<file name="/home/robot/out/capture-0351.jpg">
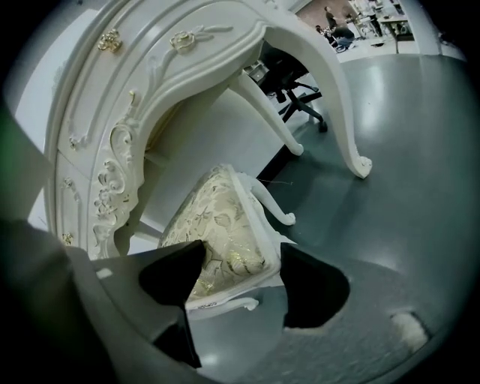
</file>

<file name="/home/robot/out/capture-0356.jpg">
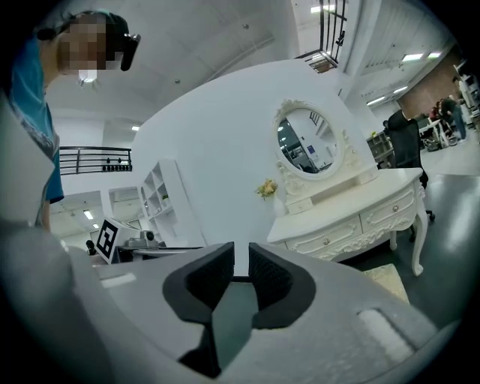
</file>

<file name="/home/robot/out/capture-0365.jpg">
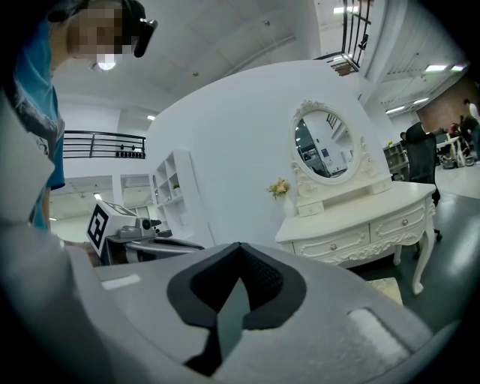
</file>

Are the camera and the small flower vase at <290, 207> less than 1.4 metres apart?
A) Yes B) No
A
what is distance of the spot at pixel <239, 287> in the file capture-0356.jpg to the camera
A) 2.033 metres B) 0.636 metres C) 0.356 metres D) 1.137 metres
D
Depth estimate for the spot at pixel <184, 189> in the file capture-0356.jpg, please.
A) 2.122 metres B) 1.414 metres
B
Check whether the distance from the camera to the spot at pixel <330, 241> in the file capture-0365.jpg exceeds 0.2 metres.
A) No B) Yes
B
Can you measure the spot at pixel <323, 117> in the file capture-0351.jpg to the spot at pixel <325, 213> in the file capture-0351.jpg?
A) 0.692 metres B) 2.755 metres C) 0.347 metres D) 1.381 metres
A
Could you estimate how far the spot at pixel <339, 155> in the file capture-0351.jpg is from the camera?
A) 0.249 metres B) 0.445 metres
B
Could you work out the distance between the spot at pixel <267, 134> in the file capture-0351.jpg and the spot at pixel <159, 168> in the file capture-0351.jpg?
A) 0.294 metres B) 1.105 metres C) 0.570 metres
C
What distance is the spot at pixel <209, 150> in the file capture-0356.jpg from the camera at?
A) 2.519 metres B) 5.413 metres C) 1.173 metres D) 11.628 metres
C
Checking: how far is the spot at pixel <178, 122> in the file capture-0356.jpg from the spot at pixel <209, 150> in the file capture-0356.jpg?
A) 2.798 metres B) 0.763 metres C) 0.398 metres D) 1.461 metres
B
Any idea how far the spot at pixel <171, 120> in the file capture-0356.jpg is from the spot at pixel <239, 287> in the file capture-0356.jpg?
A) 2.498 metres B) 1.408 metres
A
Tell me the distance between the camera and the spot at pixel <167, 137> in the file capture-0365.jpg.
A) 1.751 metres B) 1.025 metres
A
